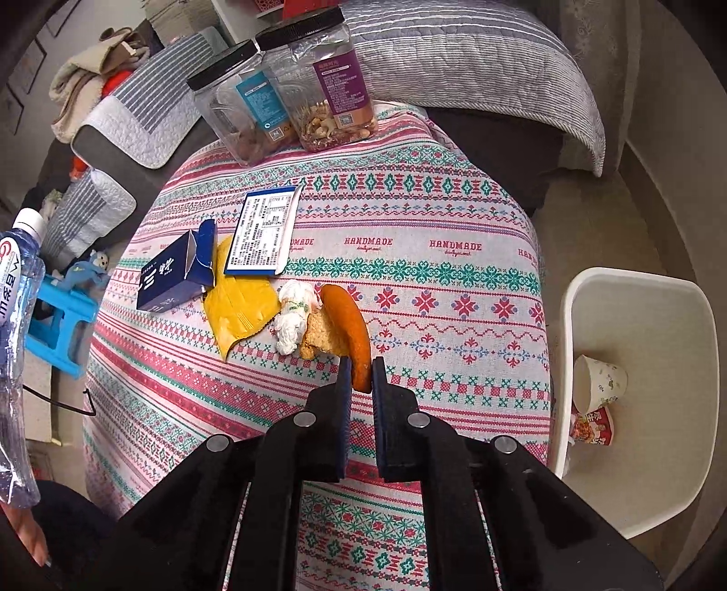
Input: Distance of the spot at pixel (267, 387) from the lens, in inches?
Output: 7.8 inches
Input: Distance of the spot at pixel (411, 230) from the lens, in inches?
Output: 8.7 inches
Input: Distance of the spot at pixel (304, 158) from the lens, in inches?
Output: 11.5 inches
